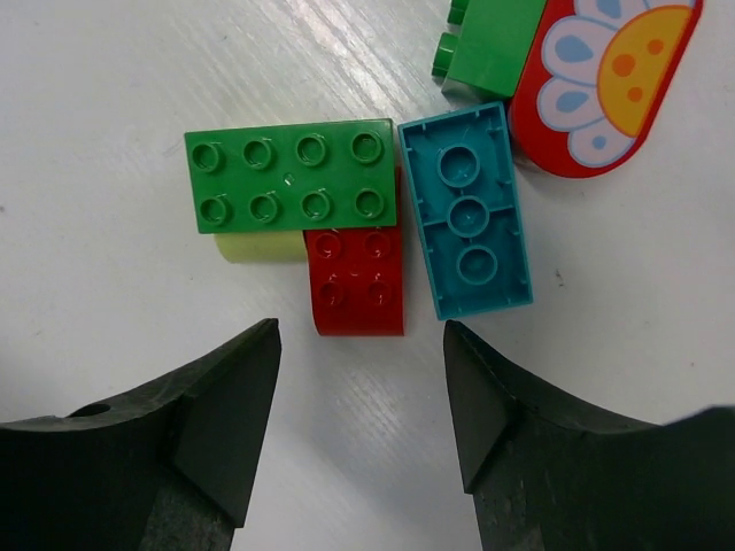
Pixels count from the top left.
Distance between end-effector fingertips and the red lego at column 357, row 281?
The fingertips are 16 millimetres from the red lego at column 357, row 281.

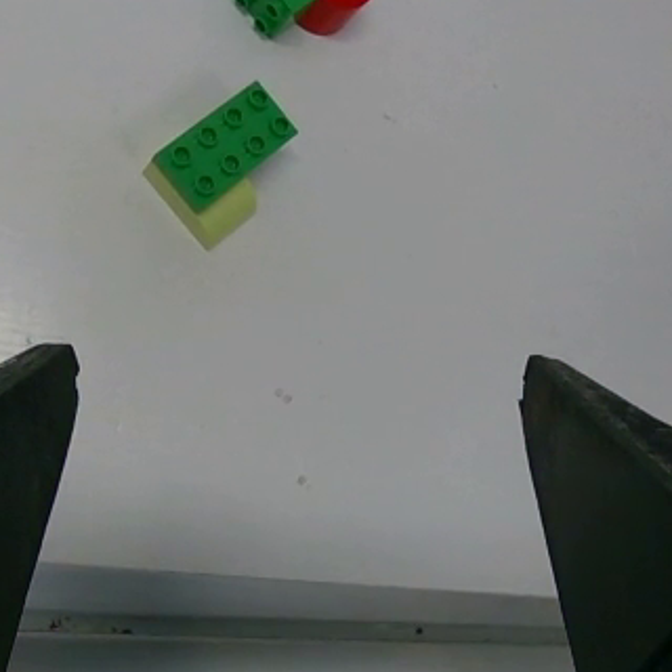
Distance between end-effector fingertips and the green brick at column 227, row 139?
The fingertips are 239 millimetres from the green brick at column 227, row 139.

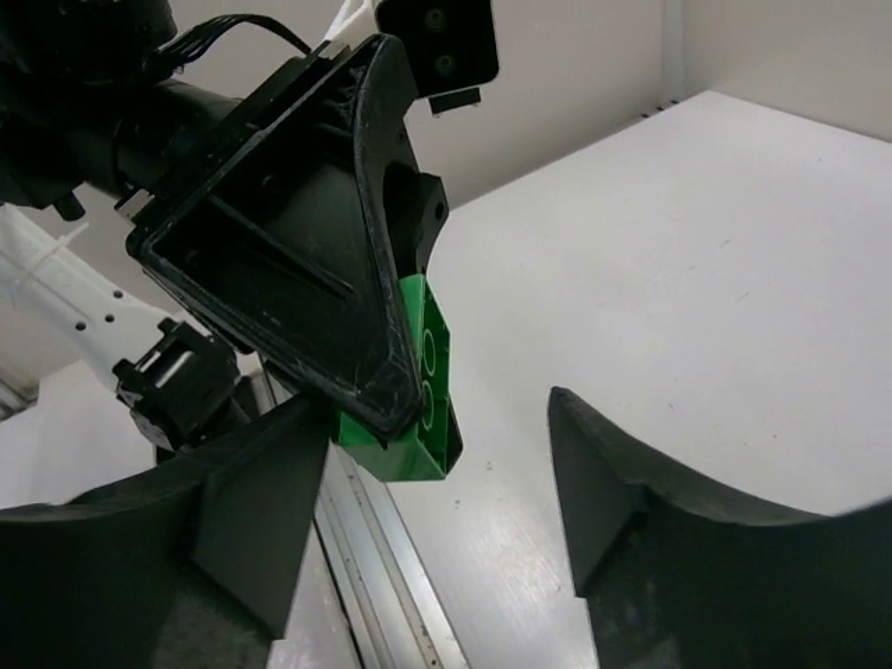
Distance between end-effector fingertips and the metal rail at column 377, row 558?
The fingertips are 323 millimetres from the metal rail at column 377, row 558.

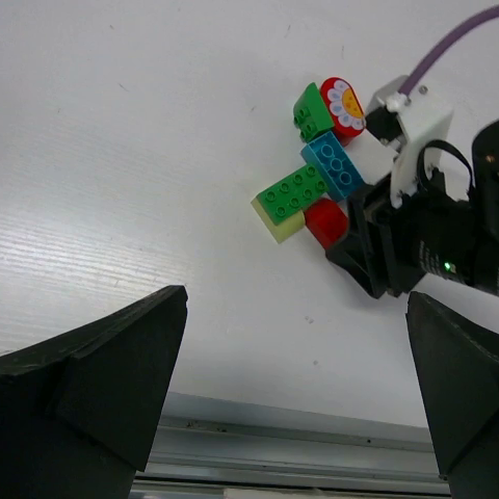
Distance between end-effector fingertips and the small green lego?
The fingertips are 283 millimetres from the small green lego.

